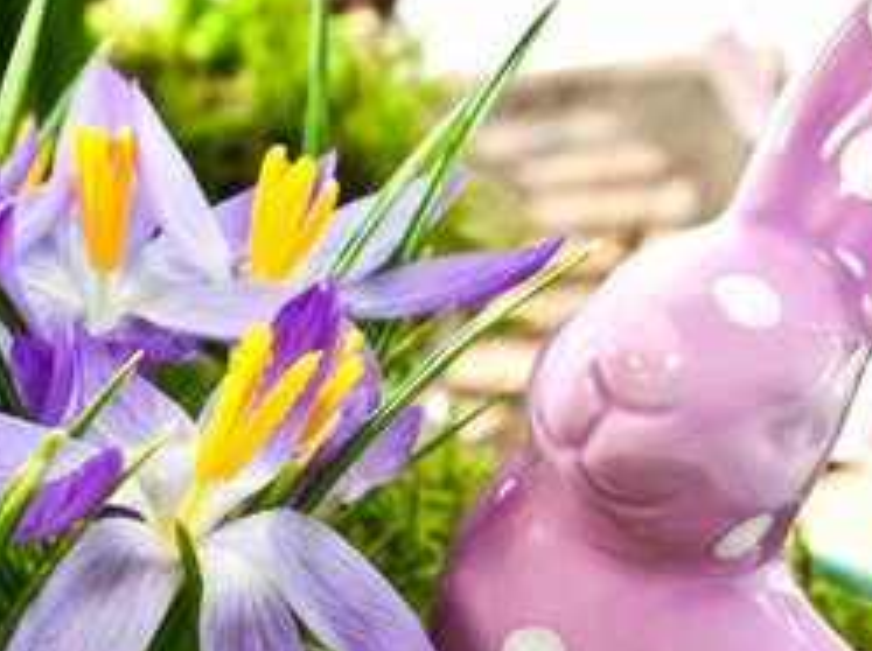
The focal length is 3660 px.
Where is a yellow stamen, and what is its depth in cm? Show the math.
Position in the image: (243, 414)
Opposite edges: (183, 519), (267, 327)
Span in pixels = √((267 − 183)² + (519 − 327)²) = 210 px
Actual span ≈ 2.1 cm
Distance from the camera = focal length × actual span ÷ span in pixels = 3660 × 2.1 ÷ 210 = 36.6 cm
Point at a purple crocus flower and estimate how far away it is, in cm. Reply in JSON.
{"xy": [229, 558], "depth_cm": 38.2}
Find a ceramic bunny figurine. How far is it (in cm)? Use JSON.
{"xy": [705, 603], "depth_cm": 40.8}
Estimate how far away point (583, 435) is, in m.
0.394
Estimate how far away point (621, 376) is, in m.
0.388
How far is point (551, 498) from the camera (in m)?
0.408
